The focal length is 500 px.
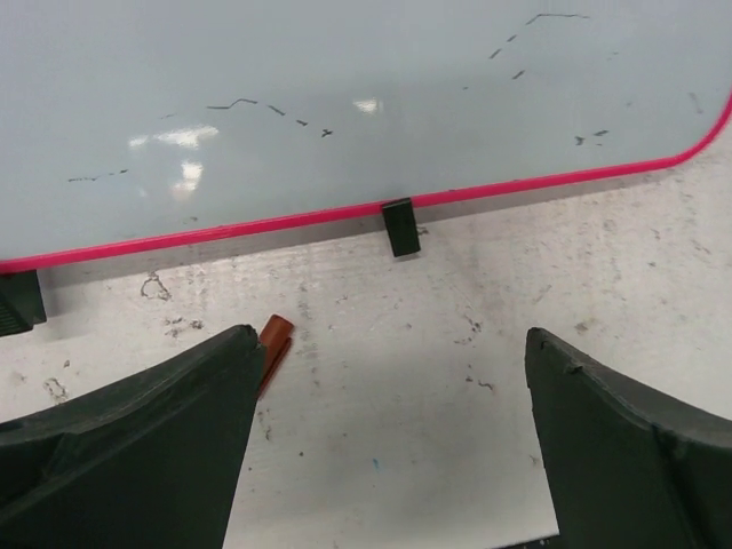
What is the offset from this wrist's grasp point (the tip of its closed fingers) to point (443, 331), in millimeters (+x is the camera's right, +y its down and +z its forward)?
(30, 8, 86)

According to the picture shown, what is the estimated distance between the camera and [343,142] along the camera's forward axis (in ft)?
0.615

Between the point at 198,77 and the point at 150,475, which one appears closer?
the point at 150,475

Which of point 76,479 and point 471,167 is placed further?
point 471,167

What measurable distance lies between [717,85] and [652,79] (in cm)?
3.5

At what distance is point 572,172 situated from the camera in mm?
218

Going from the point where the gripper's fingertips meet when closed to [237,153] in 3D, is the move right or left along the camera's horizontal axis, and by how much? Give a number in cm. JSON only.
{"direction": "left", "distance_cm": 5.3}

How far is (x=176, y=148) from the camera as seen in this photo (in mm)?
178

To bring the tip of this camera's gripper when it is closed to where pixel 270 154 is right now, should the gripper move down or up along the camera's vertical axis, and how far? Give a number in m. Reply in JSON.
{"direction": "up", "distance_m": 0.063}

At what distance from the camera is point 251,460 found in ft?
0.744

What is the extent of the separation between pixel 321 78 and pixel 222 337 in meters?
0.094

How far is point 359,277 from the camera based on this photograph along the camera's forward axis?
235 millimetres

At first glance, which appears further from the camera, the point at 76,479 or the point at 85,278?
the point at 85,278

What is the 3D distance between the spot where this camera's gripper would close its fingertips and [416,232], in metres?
0.077

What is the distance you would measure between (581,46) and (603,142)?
4.8 cm

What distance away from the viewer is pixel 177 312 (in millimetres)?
229

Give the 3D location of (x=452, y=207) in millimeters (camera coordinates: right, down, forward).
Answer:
(42, -33, 239)

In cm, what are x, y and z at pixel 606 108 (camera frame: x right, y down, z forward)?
(10.0, -6.9, 19.7)

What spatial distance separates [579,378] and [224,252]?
176mm

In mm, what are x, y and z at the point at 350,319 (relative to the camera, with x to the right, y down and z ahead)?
(-7, 21, 233)

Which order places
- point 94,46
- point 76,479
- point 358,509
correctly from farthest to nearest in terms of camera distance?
point 358,509 → point 94,46 → point 76,479

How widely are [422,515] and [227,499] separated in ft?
0.437

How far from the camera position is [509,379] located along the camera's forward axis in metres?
0.235

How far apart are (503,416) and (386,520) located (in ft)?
0.241

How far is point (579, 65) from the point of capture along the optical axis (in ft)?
0.599

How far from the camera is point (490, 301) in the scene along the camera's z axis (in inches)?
9.34

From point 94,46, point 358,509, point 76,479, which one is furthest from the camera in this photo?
point 358,509
